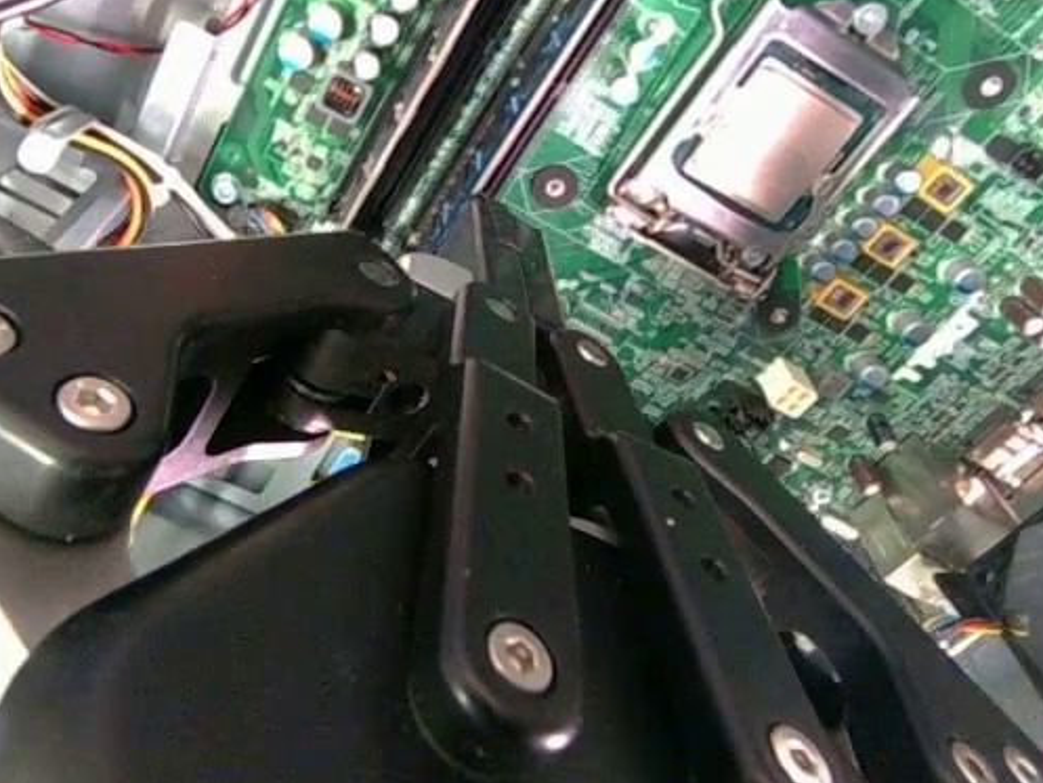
width of the processor socket located at (737, 171): 6.7 cm
